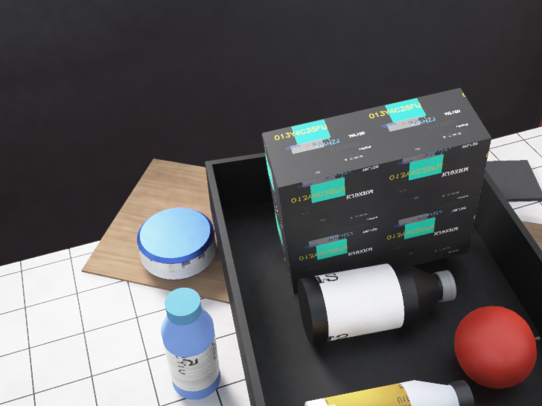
From the viewpoint of this photo, the spot at pixel (x=315, y=313) is 24.3 in away.
The distance between the lens and the can at (x=176, y=243) is 28.2 in.
Between the bottle at (x=396, y=404) and the tile at (x=515, y=180), the object deeper in the scene is the tile.
In camera coordinates, the spot at pixel (x=403, y=294) has a depth of 24.7 in.
